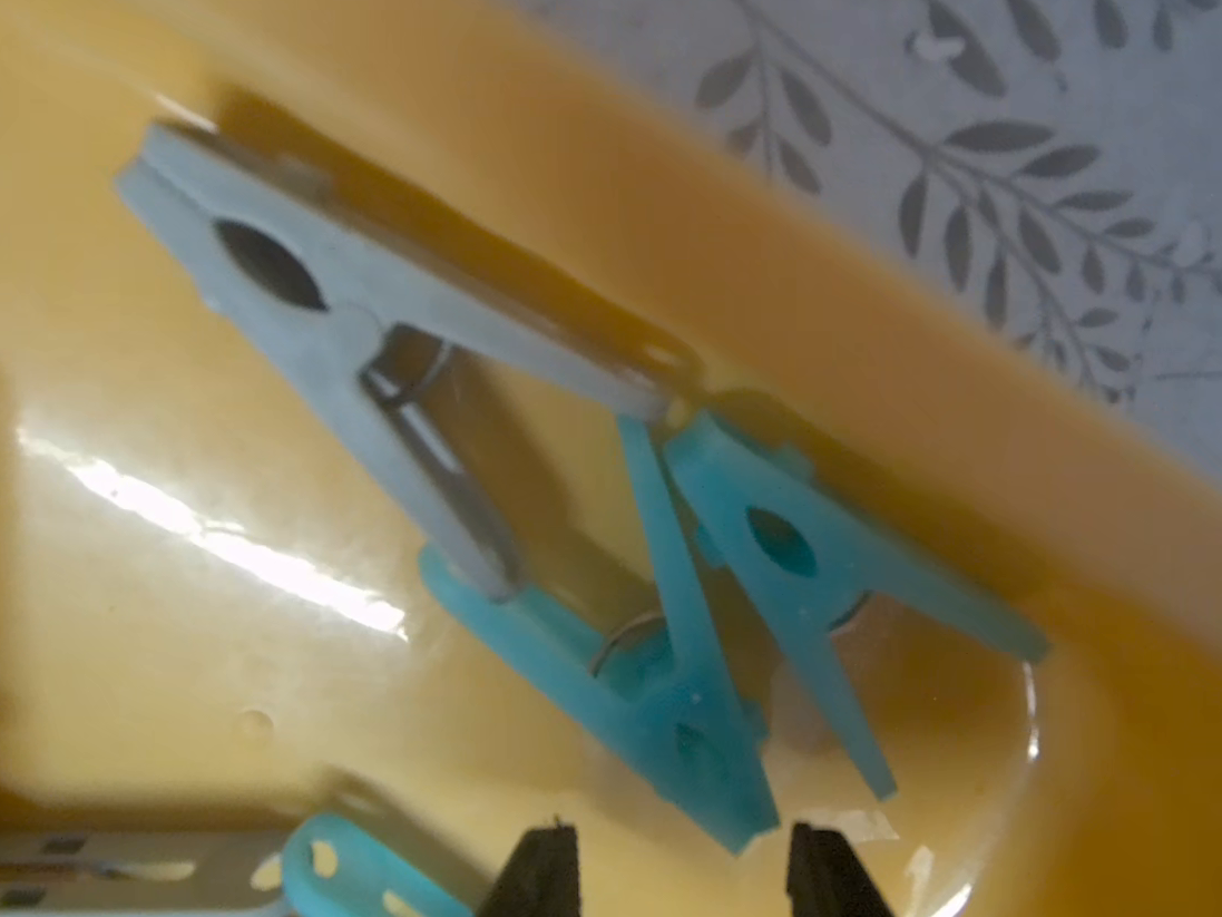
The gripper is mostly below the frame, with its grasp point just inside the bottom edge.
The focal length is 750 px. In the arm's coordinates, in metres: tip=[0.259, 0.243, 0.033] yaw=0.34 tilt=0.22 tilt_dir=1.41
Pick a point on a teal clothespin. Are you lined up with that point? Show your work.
Teal clothespin: at (662, 711)
Where the gripper would land: (674, 788)
Gap right in the picture: about -0.003 m
Gap up in the picture: about 0.020 m
Picture right, in the arm's axes = (cos(yaw), sin(yaw)) = (cos(0.34), sin(0.34)) = (0.943, 0.333)
Picture up, in the arm's axes = (-sin(yaw), cos(yaw)) = (-0.333, 0.943)
Move = gap right * picture right + gap up * picture up = -0.003 * (0.943, 0.333) + 0.020 * (-0.333, 0.943) = (-0.009, 0.018) m
New position = tip + move = (0.259, 0.243) + (-0.009, 0.018) = (0.250, 0.261) m
Length of the move = sqrt((-0.009)^2 + 0.018^2) = 0.02012 m
Lined up (within 0.02 m)? 0.02012 >= 0.02, so no
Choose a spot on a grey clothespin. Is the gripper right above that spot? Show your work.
Grey clothespin: at (339, 305)
Where the gripper would land: (674, 788)
Gap right in the picture: about -0.036 m
Gap up in the picture: about 0.067 m
Picture right, in the arm's axes = (cos(yaw), sin(yaw)) = (cos(0.34), sin(0.34)) = (0.943, 0.333)
Picture up, in the arm's axes = (-sin(yaw), cos(yaw)) = (-0.333, 0.943)
Move = gap right * picture right + gap up * picture up = -0.036 * (0.943, 0.333) + 0.067 * (-0.333, 0.943) = (-0.056, 0.051) m
New position = tip + move = (0.259, 0.243) + (-0.056, 0.051) = (0.203, 0.294) m
Length of the move = sqrt((-0.056)^2 + 0.051^2) = 0.076 m
Lined up (within 0.02 m)? 0.076 >= 0.02, so no
